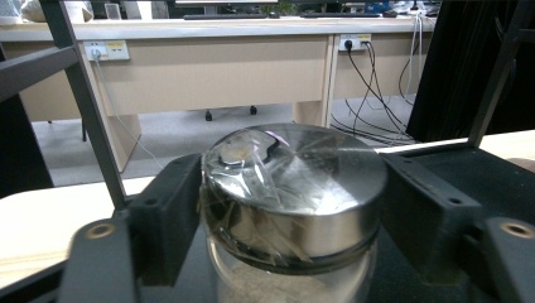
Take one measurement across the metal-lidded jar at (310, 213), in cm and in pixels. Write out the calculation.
Actual span ~ 4.2 cm
Endpoints: (201, 201), (378, 222)
Span in the image = sqrt((378 - 201)**2 + (222 - 201)**2) = 178 px
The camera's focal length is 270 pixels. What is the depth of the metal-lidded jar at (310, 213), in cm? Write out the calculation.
Depth = focal length * actual span / span in the image = 270 * 4.2 / 178 = 6.4 cm
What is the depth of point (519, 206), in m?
0.23
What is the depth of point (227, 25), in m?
1.30
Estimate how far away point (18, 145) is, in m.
0.85
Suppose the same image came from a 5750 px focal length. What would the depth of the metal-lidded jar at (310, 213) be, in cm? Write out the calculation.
Depth = focal length * actual span / span in the image = 5750 * 4.2 / 178 = 135.7 cm
